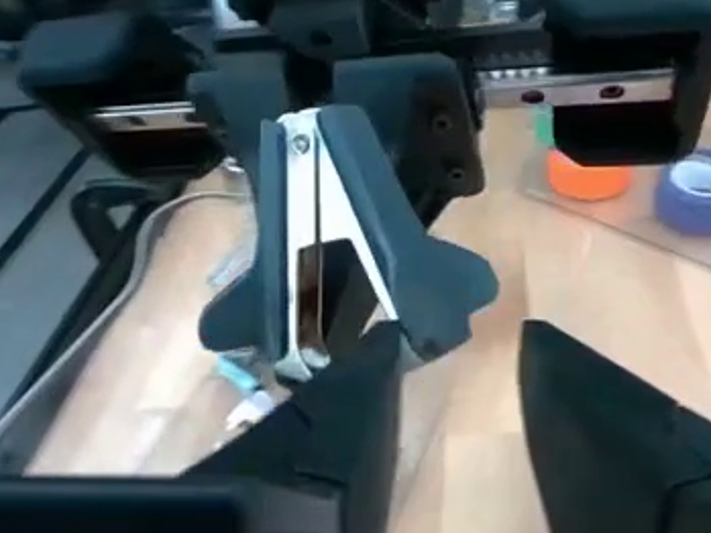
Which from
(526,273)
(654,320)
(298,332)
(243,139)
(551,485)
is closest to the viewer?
(551,485)

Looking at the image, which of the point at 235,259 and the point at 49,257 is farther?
the point at 49,257

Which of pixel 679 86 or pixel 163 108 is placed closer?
pixel 679 86

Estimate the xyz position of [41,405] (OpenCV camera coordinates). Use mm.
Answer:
(-189, 84, 415)

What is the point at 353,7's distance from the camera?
0.568 feet

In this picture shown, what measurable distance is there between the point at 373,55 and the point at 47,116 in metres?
3.019

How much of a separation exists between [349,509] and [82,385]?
1.351 feet

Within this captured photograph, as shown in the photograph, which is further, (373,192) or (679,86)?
(679,86)

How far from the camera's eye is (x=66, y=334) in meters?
0.450

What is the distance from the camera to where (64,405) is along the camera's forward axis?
1.383 ft

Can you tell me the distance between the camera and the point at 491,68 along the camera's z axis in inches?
6.57

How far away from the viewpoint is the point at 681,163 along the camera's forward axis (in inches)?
16.91

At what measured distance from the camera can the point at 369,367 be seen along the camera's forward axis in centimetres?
8.5

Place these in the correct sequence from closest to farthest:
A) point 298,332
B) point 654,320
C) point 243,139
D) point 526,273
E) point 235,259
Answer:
1. point 298,332
2. point 243,139
3. point 654,320
4. point 526,273
5. point 235,259

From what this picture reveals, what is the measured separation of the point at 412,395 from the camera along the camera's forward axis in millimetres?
375

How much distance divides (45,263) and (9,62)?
1.919 meters

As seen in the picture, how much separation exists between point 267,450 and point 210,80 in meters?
0.145

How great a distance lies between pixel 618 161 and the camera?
0.622ft

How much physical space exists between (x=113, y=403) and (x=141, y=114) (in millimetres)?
263

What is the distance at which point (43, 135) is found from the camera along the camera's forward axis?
273.1 cm

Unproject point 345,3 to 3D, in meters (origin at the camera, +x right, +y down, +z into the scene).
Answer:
(-0.003, -0.071, 0.174)

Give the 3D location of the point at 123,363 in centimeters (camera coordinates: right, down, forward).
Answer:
(-14.9, 6.2, 44.0)

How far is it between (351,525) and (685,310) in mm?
372
